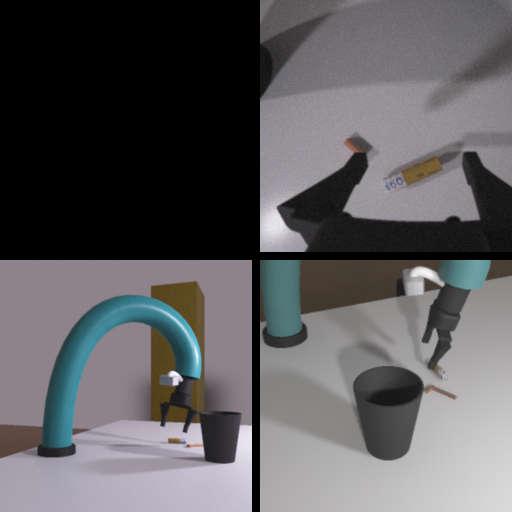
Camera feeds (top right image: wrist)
How far is the battery located at 412,174 from where the picture was taken? Reply in plain English.
The depth is 14.8 cm.
How far is the point at 490,129 from where the picture was taken? Reply in plain English.
The depth is 15.2 cm.
How far is the point at 271,14 from where the picture was taken? Reply in plain English.
The depth is 16.6 cm.
How far is the point at 369,75 from where the picture was taken? Reply in plain English.
The depth is 16.0 cm.
How far is the point at 310,19 from where the picture was taken? Reply in plain English.
The depth is 16.2 cm.
How far is the point at 326,19 from where the picture was taken? Reply in plain English.
The depth is 16.0 cm.
For this image, determine the depth of the point at 426,130. Reply in plain English.
15.8 cm.
How much distance separates the camera from the point at 337,30? Reply in plain English.
Its depth is about 16.0 cm.
